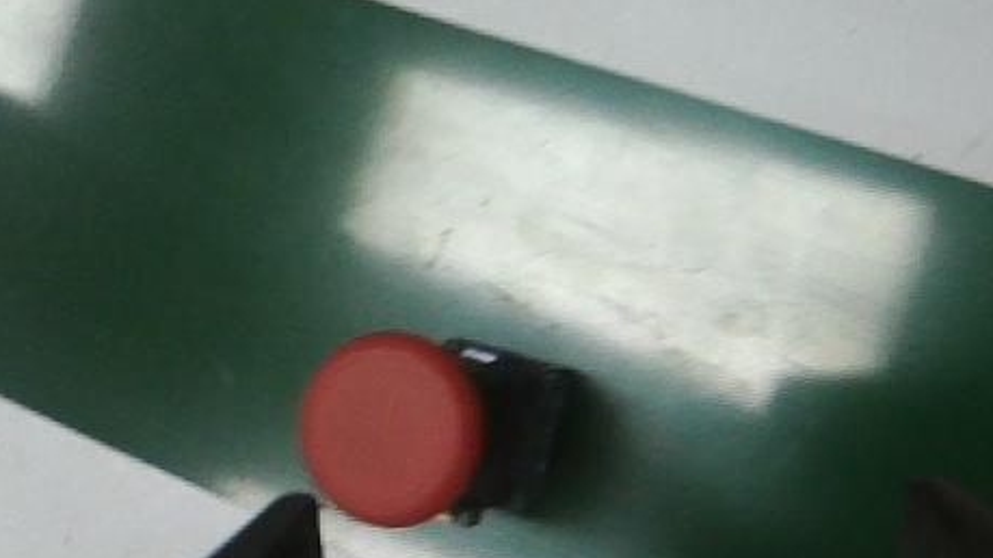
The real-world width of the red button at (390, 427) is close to 4 centimeters.
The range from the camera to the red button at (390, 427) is 20 centimeters.
